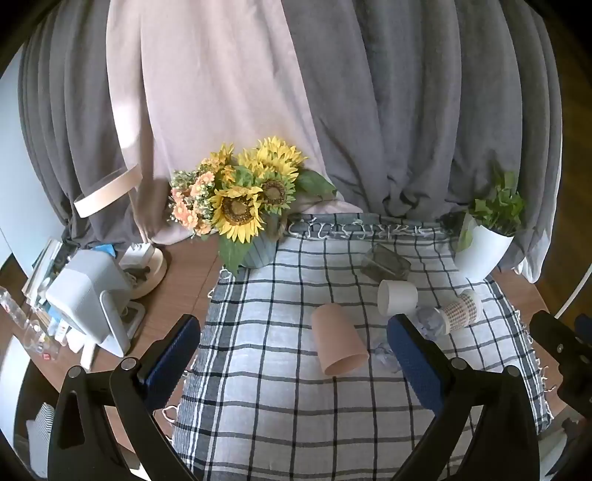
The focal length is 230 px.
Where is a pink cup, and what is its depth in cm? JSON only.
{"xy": [337, 343], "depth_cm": 31.1}
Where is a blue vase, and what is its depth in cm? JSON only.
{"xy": [261, 251], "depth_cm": 51.3}
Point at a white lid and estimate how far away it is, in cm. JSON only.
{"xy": [477, 302], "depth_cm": 32.5}
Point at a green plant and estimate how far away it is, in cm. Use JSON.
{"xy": [484, 247], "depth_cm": 38.0}
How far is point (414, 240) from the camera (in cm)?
57.7
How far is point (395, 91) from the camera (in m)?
0.353
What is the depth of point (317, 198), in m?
0.612
